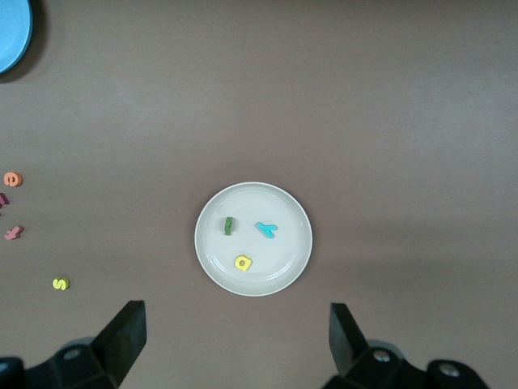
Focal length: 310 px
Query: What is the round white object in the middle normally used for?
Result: Serving or holding food
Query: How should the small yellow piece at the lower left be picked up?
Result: Pinch it gently by its sides
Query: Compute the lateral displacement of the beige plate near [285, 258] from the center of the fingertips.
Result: 2.2 inches to the right
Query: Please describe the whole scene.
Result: A pale plate with three small colorful letter-shaped pieces on it sits on a plain grey-brown surface. More small pieces lie to the left, and part of a blue round dish shows in the top left corner. Two black gripper parts reach in from the bottom edge.
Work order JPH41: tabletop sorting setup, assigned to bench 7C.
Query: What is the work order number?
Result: JPH41
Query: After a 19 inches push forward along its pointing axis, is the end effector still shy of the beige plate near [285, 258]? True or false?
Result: false
